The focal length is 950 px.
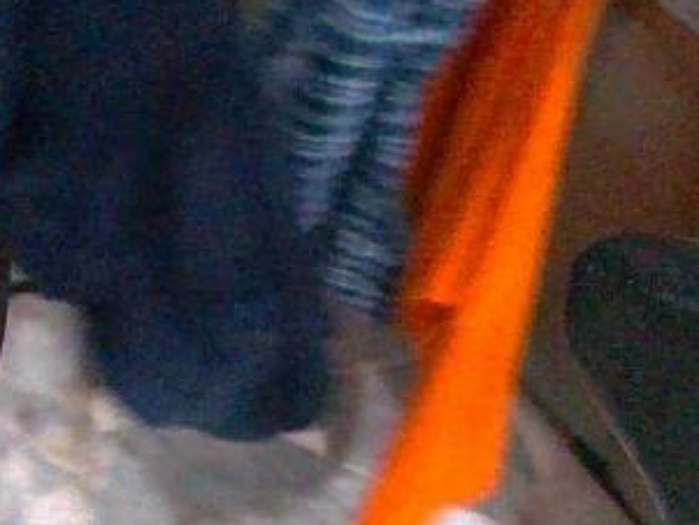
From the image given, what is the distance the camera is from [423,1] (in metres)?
0.51

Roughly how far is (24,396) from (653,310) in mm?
941

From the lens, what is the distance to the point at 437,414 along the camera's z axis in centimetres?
70.8

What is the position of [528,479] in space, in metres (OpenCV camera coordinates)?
(0.183, 0.225, 1.022)

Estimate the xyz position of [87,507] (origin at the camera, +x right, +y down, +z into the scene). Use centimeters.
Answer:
(-24.8, 23.1, 87.7)

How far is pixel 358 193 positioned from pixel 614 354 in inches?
19.21

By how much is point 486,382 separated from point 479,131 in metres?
0.21

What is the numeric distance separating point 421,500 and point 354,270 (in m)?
0.25

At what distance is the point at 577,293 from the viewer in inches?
4.13

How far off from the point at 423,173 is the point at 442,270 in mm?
66

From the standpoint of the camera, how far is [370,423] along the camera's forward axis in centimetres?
102.2

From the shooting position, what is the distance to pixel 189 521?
2.929ft

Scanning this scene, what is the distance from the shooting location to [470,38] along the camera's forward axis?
0.59 metres

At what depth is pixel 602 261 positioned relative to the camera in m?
0.10

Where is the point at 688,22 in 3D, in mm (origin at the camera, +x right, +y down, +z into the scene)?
(256, -184, 740)

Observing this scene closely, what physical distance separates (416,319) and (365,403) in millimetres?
399

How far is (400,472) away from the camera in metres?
0.76

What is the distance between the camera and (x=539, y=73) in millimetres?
547
